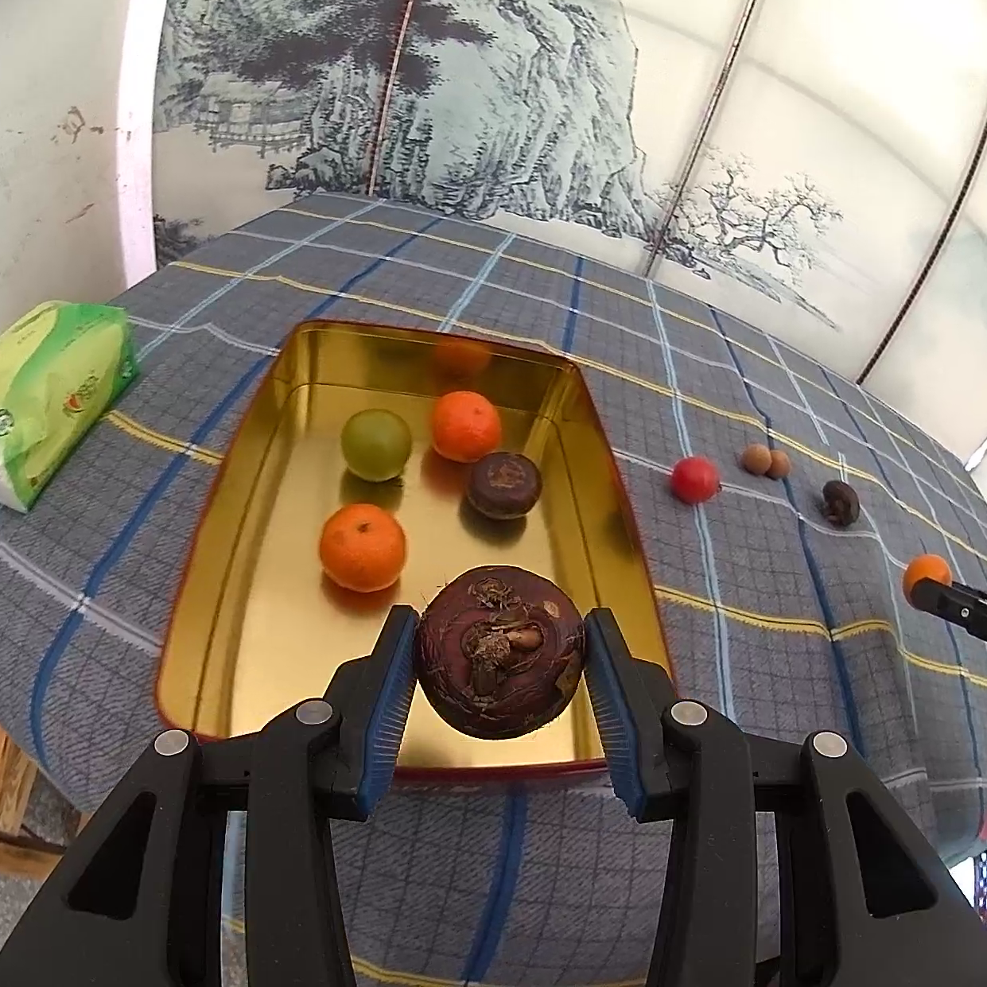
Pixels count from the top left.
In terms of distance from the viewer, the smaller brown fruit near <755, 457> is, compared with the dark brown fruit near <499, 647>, farther.
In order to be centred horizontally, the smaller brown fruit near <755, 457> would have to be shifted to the left.
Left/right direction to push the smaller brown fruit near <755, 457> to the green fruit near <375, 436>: left.
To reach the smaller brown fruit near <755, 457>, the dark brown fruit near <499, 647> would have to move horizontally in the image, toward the right.
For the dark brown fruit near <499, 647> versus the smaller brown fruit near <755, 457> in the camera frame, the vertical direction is down.
